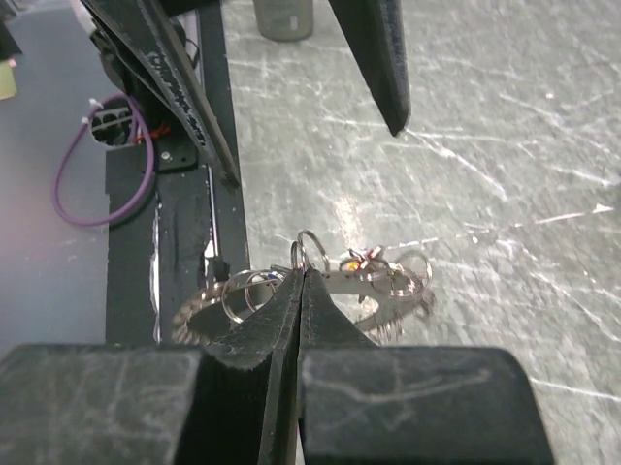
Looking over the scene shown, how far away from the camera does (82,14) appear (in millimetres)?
364

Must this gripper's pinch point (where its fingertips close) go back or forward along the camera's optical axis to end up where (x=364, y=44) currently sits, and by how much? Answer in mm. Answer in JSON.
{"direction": "back", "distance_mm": 23}

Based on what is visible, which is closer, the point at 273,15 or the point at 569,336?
the point at 569,336

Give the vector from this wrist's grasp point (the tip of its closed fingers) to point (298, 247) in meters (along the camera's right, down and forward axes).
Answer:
(-0.016, 0.000, 0.276)

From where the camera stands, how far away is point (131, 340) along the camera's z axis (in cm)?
38.7

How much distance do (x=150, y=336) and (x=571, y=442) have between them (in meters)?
0.414

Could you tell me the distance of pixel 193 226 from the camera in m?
0.444

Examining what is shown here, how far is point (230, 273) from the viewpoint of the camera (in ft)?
1.380

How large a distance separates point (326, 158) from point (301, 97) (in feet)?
0.356

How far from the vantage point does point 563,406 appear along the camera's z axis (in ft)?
1.176

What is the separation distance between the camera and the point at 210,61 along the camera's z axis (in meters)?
0.560

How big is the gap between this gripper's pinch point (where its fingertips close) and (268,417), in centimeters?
9.1

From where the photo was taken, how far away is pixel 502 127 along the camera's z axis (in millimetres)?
499

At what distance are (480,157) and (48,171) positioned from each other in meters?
0.547

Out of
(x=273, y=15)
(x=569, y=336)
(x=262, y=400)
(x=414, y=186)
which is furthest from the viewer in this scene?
(x=273, y=15)

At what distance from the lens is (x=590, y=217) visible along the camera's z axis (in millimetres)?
442

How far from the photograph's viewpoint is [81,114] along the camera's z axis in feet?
1.694

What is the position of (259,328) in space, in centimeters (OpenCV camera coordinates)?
(-1.3, 2.3, 8.8)

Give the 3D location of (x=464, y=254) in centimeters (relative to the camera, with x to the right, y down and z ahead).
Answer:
(16.4, 2.6, 42.5)

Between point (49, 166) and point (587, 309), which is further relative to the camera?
point (49, 166)

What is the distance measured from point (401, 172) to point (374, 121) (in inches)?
3.40

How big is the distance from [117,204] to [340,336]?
0.447m

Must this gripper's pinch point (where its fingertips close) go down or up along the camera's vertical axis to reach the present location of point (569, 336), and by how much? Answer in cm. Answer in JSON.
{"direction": "down", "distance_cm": 9.0}

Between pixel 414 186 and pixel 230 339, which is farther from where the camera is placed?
pixel 414 186

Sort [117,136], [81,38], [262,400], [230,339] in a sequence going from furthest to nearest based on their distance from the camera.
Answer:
1. [81,38]
2. [117,136]
3. [230,339]
4. [262,400]

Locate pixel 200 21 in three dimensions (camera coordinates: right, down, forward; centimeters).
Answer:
(-18.5, -33.1, 59.8)

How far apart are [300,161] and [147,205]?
192 millimetres
